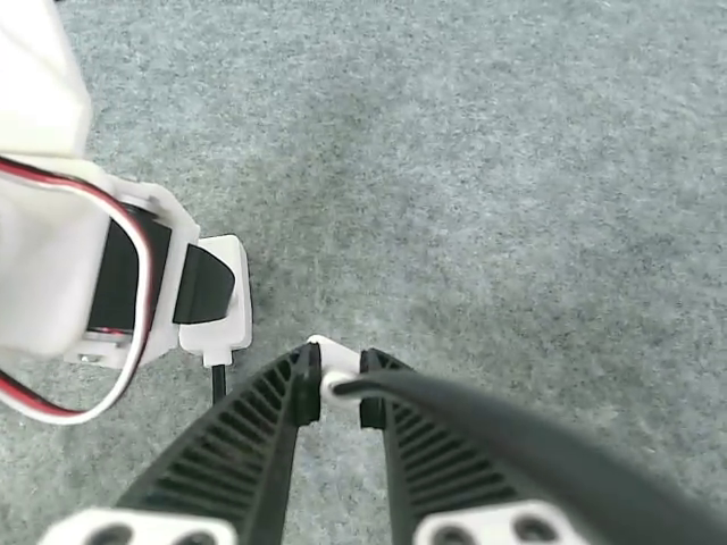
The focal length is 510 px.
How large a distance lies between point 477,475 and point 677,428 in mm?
169

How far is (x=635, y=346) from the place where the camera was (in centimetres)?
22.2

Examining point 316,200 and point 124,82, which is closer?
point 316,200

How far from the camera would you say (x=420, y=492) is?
0.09 m

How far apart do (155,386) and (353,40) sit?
0.21m

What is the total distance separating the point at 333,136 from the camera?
274mm

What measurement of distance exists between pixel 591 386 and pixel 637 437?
25mm

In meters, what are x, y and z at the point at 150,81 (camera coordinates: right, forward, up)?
(-0.120, 0.299, 0.108)

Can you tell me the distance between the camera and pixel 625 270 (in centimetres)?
23.4

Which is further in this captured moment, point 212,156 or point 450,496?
point 212,156

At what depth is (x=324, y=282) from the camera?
9.61 inches

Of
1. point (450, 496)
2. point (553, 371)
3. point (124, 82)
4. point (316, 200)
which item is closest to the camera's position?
point (450, 496)

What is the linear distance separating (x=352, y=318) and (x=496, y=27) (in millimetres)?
187

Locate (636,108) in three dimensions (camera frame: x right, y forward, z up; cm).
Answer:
(14.1, 26.4, 8.2)

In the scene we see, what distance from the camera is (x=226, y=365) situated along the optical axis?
0.23 meters

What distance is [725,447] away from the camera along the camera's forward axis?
0.672 feet

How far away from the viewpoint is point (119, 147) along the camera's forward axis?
0.28m

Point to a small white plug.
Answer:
(327, 351)
